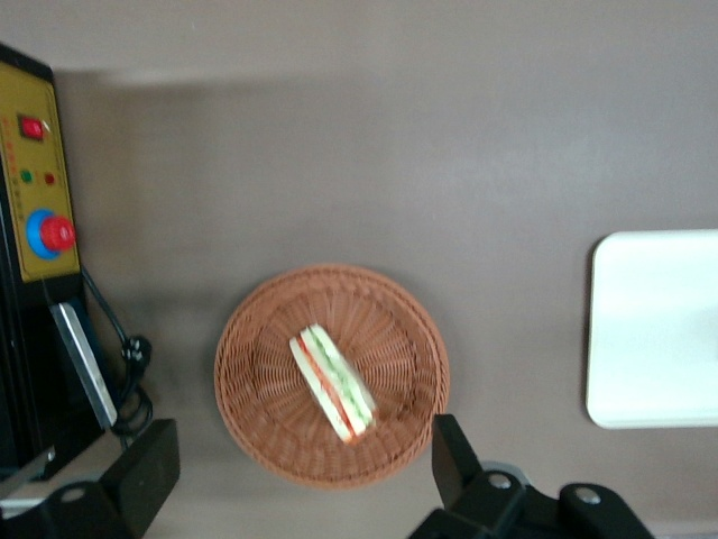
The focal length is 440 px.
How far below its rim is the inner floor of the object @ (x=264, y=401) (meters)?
0.04
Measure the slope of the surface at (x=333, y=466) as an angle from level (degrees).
46
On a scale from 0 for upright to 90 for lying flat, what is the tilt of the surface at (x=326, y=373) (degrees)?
50
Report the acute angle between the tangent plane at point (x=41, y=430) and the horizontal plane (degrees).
89
